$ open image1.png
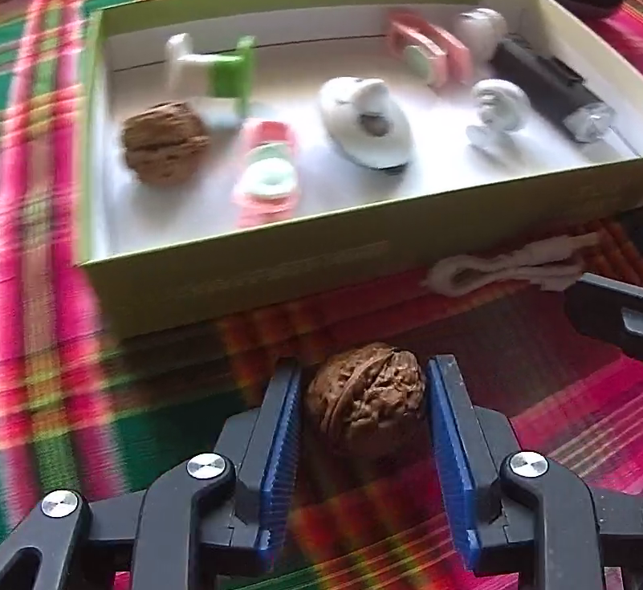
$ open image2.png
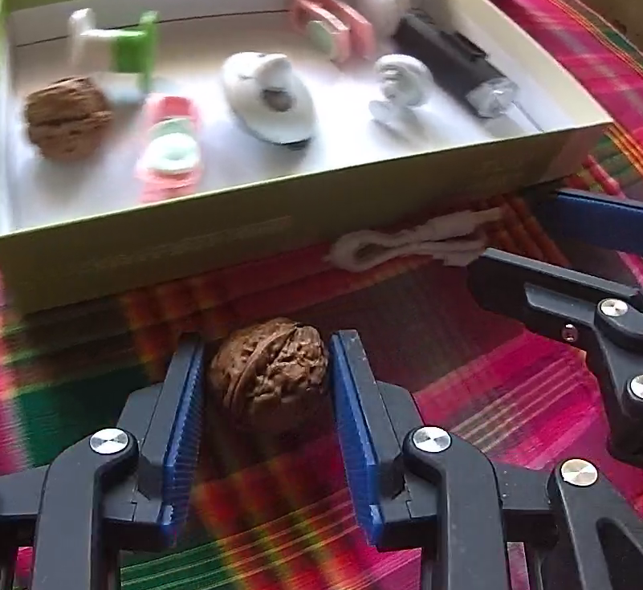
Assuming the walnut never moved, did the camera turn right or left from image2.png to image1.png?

left

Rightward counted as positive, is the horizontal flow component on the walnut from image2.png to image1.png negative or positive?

positive

